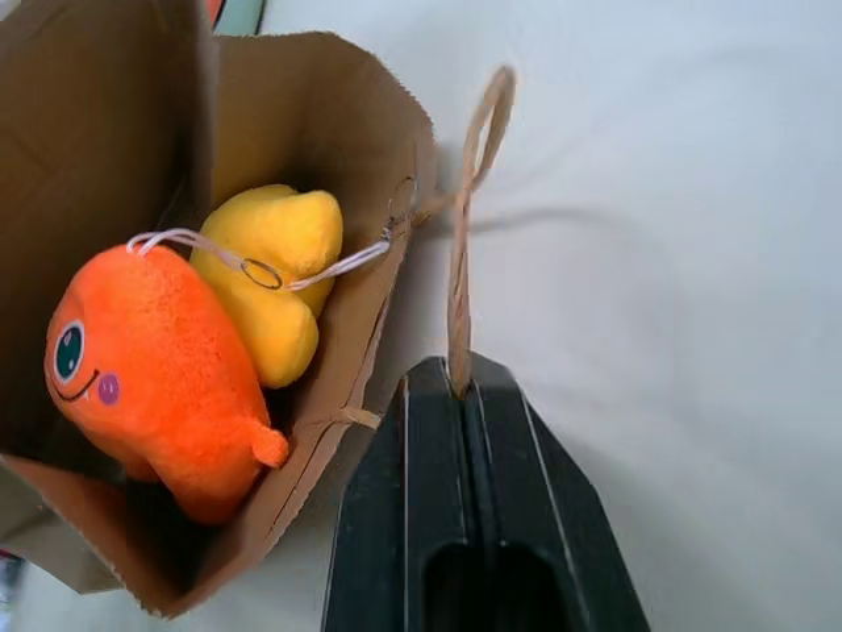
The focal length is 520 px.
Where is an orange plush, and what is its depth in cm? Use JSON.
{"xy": [151, 375], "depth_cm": 15.7}
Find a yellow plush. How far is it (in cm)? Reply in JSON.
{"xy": [278, 282], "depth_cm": 18.9}
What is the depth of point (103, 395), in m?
0.158
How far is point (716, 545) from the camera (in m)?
0.100
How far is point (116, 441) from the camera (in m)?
0.160
